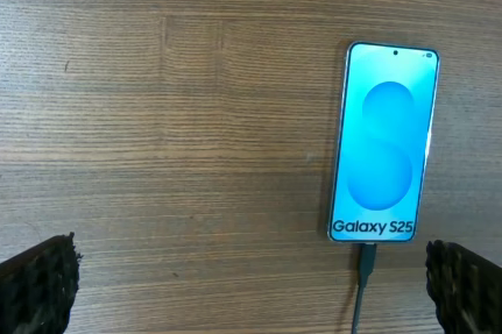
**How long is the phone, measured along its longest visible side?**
14.3 centimeters end to end.

